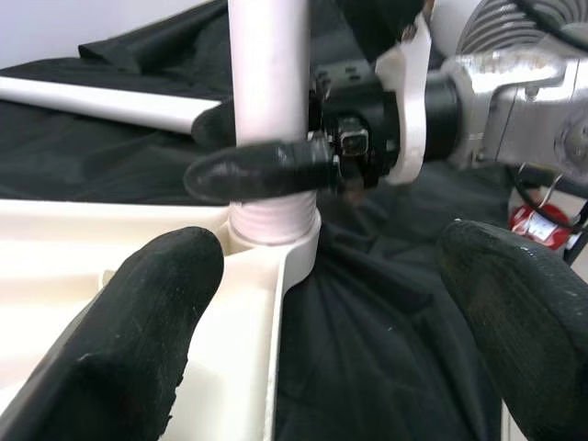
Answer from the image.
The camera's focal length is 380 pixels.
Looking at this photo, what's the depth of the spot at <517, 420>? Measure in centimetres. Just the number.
7.0
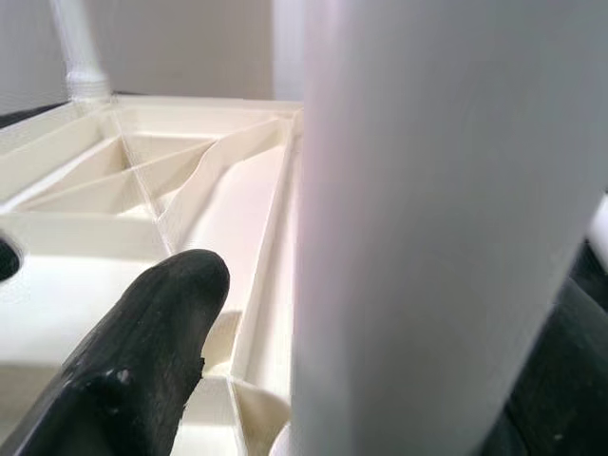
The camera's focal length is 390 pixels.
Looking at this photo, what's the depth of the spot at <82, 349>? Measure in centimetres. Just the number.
6.1
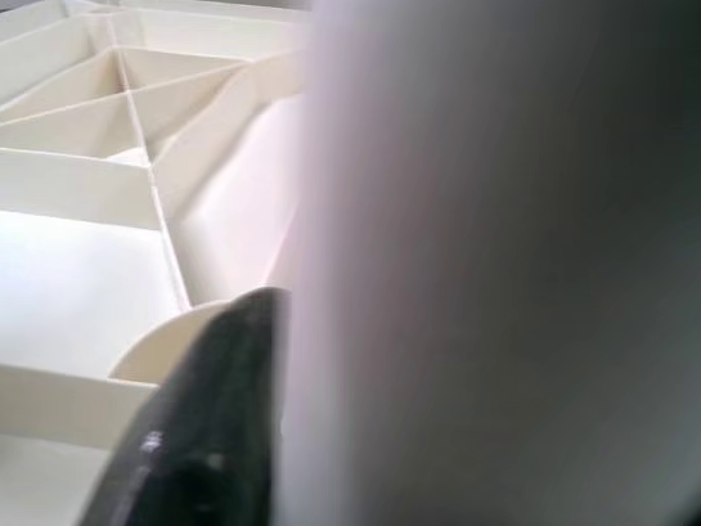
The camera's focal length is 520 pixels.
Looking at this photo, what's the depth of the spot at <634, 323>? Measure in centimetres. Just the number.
6.3
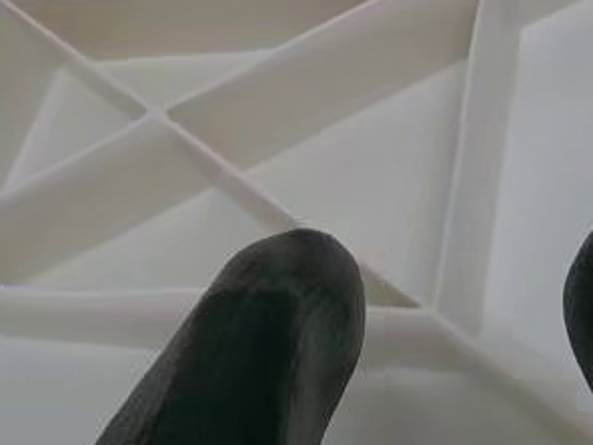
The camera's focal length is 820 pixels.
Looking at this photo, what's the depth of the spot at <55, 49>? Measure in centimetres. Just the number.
22.4
